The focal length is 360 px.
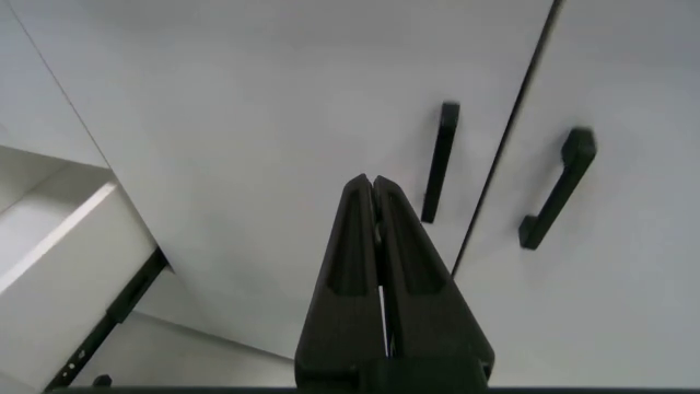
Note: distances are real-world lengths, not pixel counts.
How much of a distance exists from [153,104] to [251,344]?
0.526 metres

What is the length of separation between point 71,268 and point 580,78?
522mm

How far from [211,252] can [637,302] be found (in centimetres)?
48.1

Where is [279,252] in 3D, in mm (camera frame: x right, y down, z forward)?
(-80, 64, 423)

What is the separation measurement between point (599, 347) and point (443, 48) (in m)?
0.400

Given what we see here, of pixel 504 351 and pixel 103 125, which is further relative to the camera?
pixel 504 351

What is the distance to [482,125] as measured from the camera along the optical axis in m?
0.243

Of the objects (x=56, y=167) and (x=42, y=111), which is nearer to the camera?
(x=42, y=111)

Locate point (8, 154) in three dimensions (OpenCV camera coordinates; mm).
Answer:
(-571, -76, 591)

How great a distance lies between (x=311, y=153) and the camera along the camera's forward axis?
30.0 centimetres

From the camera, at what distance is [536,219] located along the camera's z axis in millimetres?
269

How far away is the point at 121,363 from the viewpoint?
2.496ft

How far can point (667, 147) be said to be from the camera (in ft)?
0.729

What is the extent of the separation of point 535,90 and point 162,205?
40.5 centimetres

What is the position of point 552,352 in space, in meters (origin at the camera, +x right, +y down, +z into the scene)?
(0.258, 0.191, 0.435)

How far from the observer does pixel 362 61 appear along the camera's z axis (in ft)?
0.761

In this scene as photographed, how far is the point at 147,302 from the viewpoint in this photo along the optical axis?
0.689m

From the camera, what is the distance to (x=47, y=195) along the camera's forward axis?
2.052 feet

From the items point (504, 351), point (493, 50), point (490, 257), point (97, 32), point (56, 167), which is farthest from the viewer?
point (56, 167)

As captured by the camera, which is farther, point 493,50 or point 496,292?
point 496,292

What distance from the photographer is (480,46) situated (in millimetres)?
207

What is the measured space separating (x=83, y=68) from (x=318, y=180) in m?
0.228

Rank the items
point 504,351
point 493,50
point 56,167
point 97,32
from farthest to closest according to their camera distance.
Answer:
point 56,167
point 504,351
point 97,32
point 493,50
